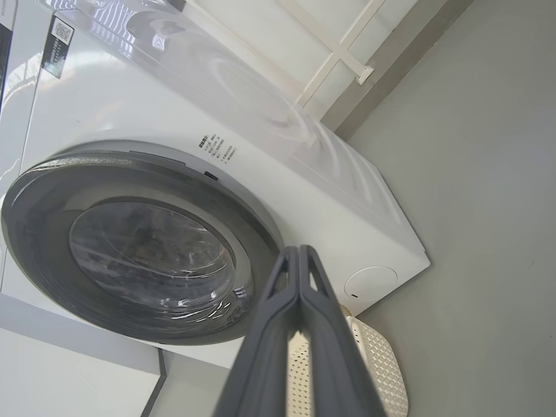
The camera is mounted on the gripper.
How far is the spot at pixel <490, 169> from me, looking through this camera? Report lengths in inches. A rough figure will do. 20 in
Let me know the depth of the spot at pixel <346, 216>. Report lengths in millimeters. 435 mm
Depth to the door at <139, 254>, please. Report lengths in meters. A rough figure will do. 0.51 m
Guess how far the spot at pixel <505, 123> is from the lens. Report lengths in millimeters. 535 mm
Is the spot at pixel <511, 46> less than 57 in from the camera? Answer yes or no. yes
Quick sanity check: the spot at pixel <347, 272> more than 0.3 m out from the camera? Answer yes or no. yes
